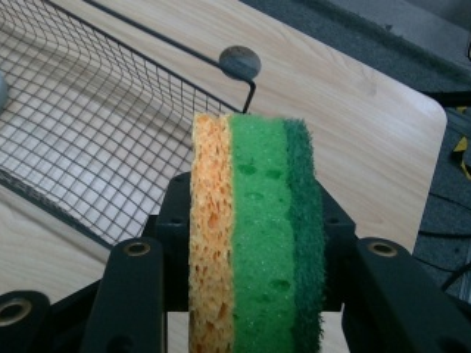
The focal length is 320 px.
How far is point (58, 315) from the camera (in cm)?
6.3
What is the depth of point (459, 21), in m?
1.241
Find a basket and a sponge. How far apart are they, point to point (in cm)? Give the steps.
Basket: pixel (83, 146), depth ≈ 31.1 cm
Sponge: pixel (256, 225), depth ≈ 6.5 cm
Offset in the image plane ≈ 14.2 cm
Depth offset = 31.1 - 6.5 = 24.6 cm
Total distance = √(offset in the image plane² + depth offset²) = √(14.2² + 24.6²) = 28.4 cm
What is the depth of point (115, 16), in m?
0.339
